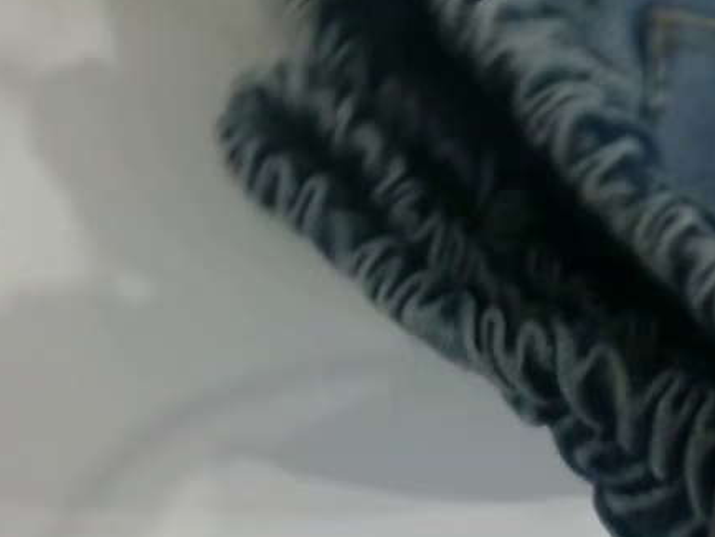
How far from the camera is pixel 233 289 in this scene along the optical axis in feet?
0.640

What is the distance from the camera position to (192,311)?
0.192 metres

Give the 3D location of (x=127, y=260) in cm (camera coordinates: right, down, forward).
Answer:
(-4.1, -0.1, 18.5)

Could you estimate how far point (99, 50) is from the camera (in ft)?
0.604

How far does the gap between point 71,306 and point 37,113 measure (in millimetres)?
34

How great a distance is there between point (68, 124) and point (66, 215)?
16mm

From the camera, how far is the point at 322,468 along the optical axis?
206 millimetres

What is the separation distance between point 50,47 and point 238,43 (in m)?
0.035

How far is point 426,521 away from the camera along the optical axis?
218 millimetres

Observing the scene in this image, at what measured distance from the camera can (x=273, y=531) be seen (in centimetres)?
20.2

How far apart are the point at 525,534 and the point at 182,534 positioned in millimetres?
81

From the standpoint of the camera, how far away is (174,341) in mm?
190

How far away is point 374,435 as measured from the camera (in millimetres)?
211

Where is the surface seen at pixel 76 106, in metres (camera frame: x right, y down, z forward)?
(-0.048, -0.028, 0.182)

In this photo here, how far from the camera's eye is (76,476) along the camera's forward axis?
184 mm

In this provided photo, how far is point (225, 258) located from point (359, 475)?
5.4cm

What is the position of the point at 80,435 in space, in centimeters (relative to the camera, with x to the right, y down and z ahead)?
(-4.9, 3.0, 18.4)

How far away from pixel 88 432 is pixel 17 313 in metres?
0.025
